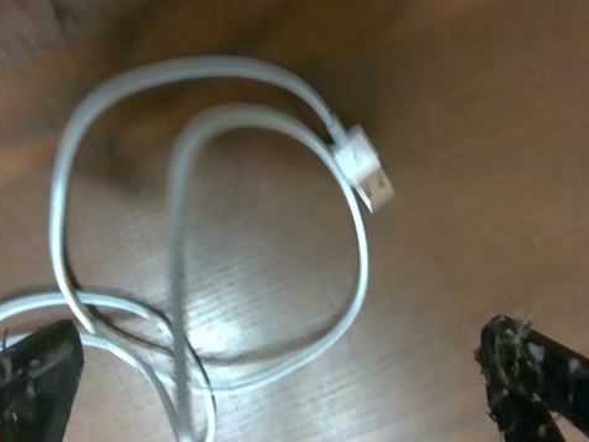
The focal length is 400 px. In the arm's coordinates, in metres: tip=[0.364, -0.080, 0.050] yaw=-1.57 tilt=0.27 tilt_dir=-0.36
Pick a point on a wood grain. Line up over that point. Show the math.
Wood grain: at (504, 93)
Going straight down, the gripper lands at: (259, 283)
Error right in the picture ≈ 0.087 m
Error up in the picture ≈ 0.071 m
Picture right, in the arm's axes = (cos(yaw), sin(yaw)) = (cos(-1.57), sin(-1.57)) = (0.001, -1.000)
Picture up, in the arm's axes = (-sin(yaw), cos(yaw)) = (1.000, 0.001)
Move = error right × picture right + error up × picture up = 0.087 × (0.001, -1.000) + 0.071 × (1.000, 0.001) = (0.071, -0.087) m
New position = tip + move = (0.364, -0.080) + (0.071, -0.087) = (0.435, -0.167) m
Distance to move = √(0.071² + (-0.087)²) = 0.112 m
Already lined up (within 0.02 m)? 0.112 ≥ 0.02, so no
